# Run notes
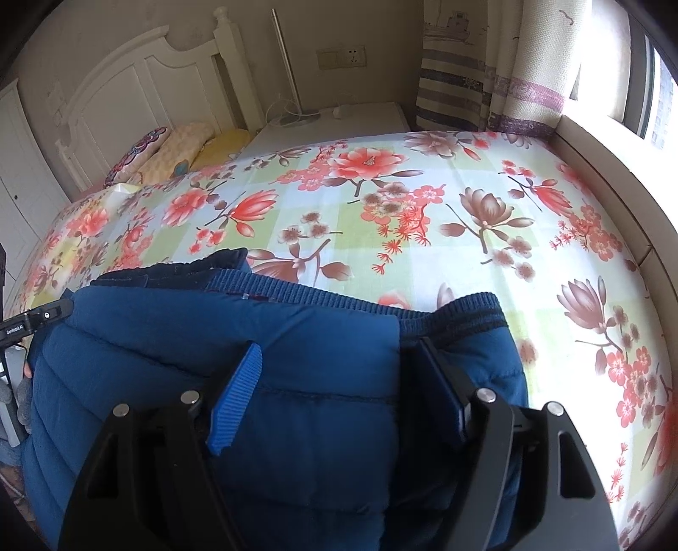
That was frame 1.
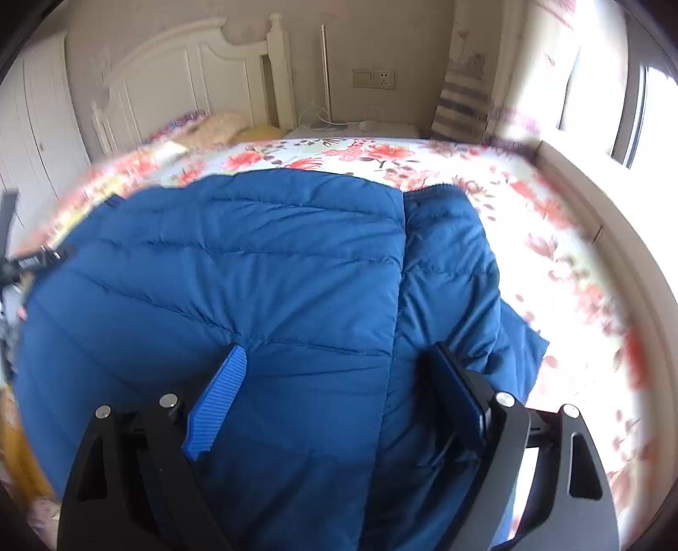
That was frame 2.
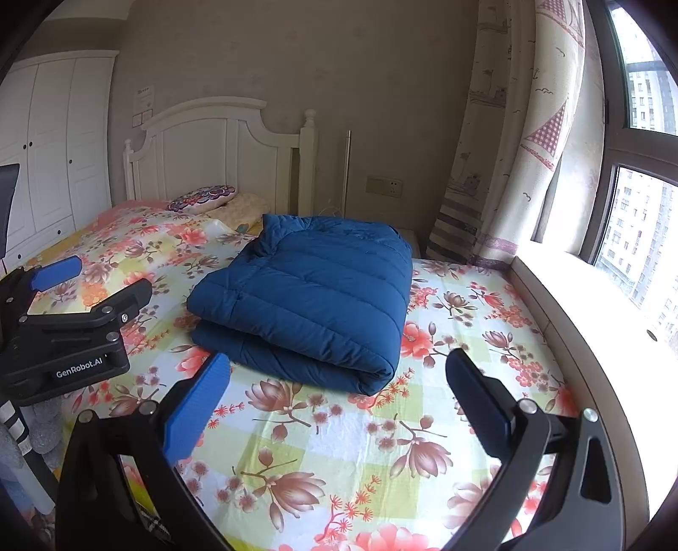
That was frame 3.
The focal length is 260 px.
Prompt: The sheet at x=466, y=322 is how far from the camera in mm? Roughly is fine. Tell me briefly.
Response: 444 millimeters from the camera.

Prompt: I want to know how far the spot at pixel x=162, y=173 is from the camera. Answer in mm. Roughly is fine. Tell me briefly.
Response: Around 1311 millimeters.

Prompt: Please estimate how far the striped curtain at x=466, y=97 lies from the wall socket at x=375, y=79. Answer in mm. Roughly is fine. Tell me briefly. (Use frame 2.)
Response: The distance is about 450 millimeters.

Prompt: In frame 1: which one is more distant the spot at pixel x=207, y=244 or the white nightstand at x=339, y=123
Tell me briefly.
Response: The white nightstand at x=339, y=123 is deeper.

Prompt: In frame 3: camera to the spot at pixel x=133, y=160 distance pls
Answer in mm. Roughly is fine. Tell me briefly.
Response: Depth: 1290 millimeters.

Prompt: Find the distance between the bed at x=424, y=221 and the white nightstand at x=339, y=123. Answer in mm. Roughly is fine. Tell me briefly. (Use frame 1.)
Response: I get 685 millimeters.

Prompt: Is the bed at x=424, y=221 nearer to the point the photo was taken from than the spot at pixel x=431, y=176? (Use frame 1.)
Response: Yes

